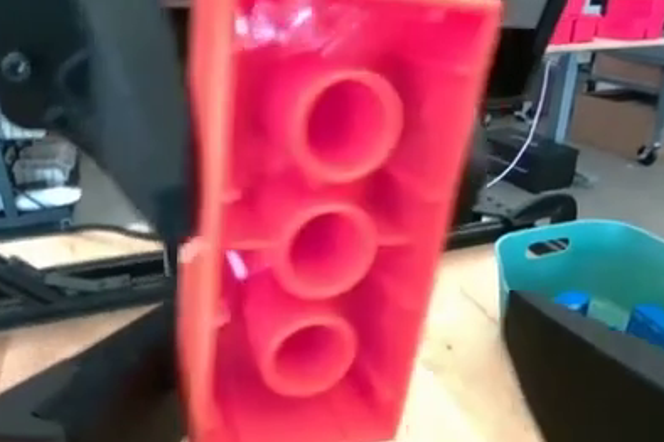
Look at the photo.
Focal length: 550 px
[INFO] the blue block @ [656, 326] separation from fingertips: 40.5 centimetres
